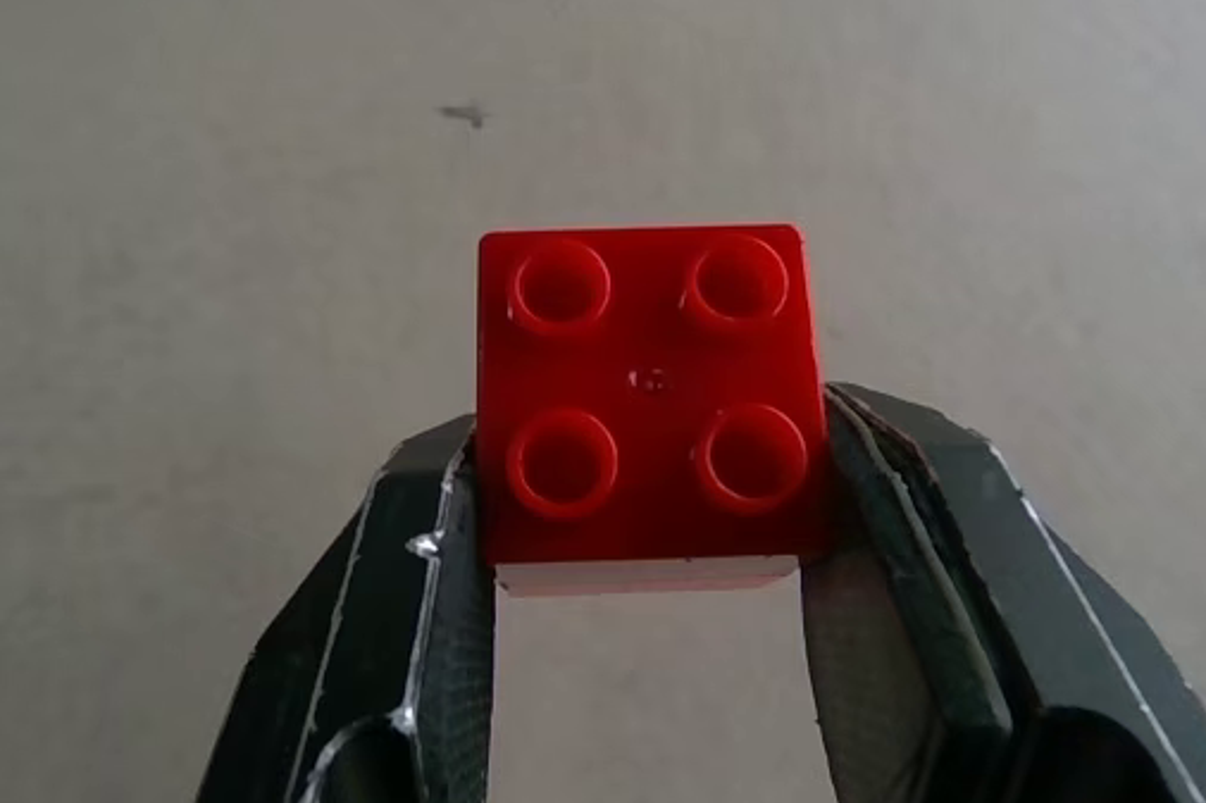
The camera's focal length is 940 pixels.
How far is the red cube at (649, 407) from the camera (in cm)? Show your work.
Real span ≈ 3.1 cm
Opposite edges: (476, 413), (819, 403)
Span in the image = √((819 - 476)² + (413 - 403)²) = 343 px
Depth = focal length × real span / span in the image = 940 × 3.1 / 343 = 8.5 cm
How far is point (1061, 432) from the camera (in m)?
0.150
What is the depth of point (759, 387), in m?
0.084
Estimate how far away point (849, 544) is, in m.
0.074
